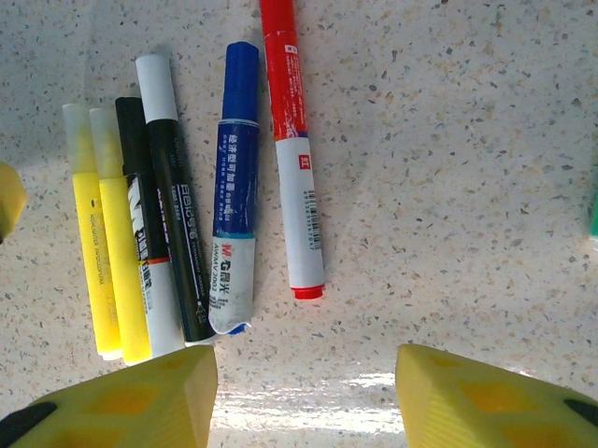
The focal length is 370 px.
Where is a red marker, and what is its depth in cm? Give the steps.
Pixel: (298, 205)
Endpoints: (275, 150), (309, 147)
Apparent span = √((309 - 275)² + (150 - 147)²) = 34 px
True span ≈ 1.4 cm
Distance = focal length × true span / apparent span = 370 × 1.4 / 34 = 15.2 cm
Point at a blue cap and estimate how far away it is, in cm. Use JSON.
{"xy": [241, 78], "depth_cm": 15.7}
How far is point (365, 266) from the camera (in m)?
0.163
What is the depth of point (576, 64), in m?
0.137
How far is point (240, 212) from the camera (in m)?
0.159
